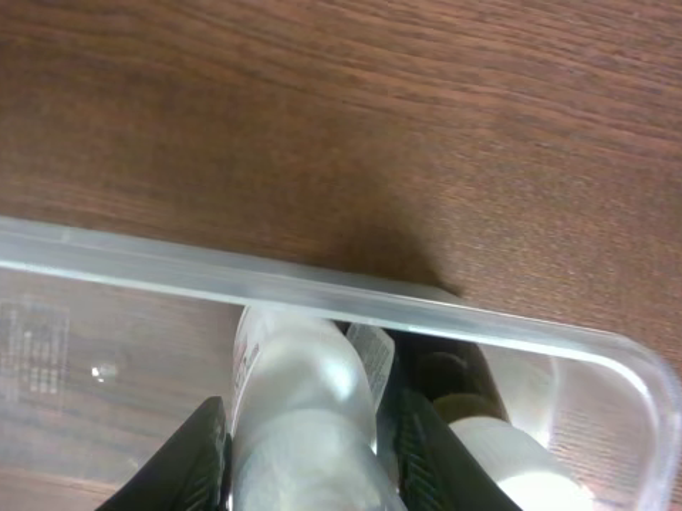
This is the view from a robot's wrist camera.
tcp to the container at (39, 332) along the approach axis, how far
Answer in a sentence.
The approach depth from the fingertips to the container at (39, 332) is about 9.3 cm.
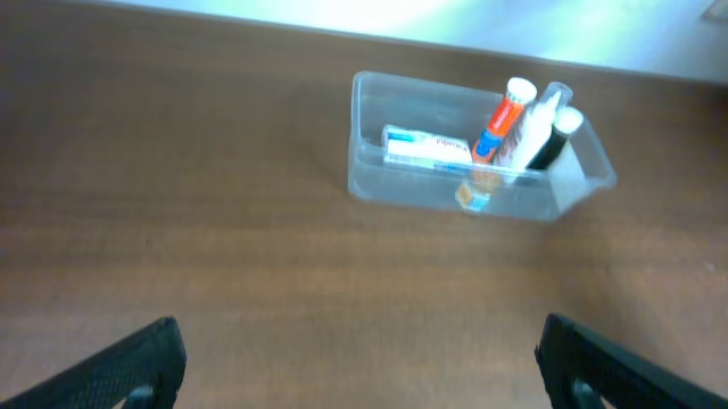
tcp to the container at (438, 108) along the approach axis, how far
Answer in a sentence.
The approach depth from the fingertips to the container is about 42.6 cm.
